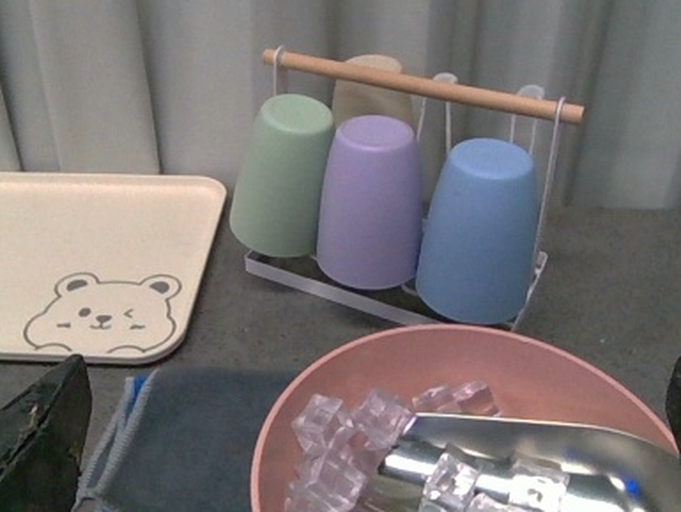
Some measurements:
Straight-line distance, the point at (103,126) to the point at (598,332)? In m, please. 0.490 meters
Straight-line distance, the point at (427,15) to the point at (478,323)? In m, please. 0.291 meters
Straight-line distance, the point at (147,270) to the point at (53,332)? In m, please. 0.097 meters
Is the point at (478,323) farther from the camera than the point at (147,270), or is it the other way around? the point at (147,270)
Please report the distance between the lens and the point at (32,461). In m, please. 0.080 meters
Camera distance of the point at (103,126)? In m, please. 0.684 meters
What's the camera depth reading for the point at (598,332)? In m, please. 0.555 meters
